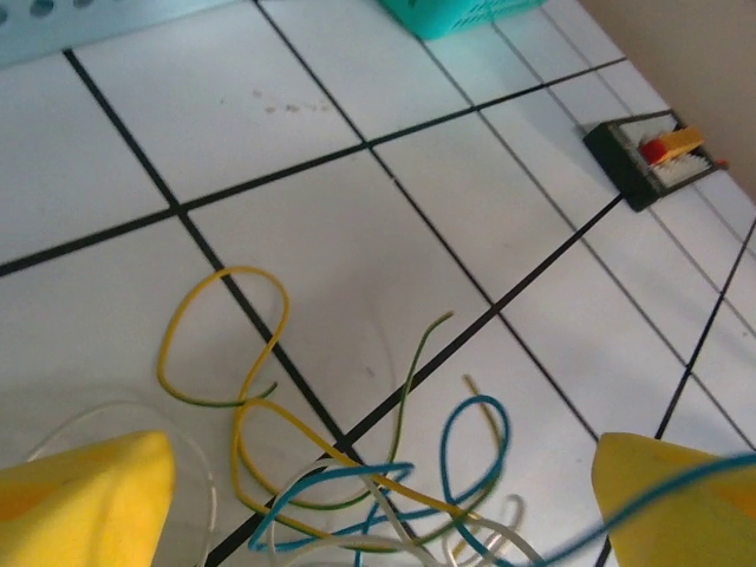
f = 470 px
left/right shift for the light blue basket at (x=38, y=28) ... Left by 4 inches
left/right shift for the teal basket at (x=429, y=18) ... Right by 1 inch
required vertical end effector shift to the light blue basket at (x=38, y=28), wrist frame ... Up by 3 inches
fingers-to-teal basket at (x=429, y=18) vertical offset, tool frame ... Up by 4 inches
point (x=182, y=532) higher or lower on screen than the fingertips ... Lower
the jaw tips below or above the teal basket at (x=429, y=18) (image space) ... Below
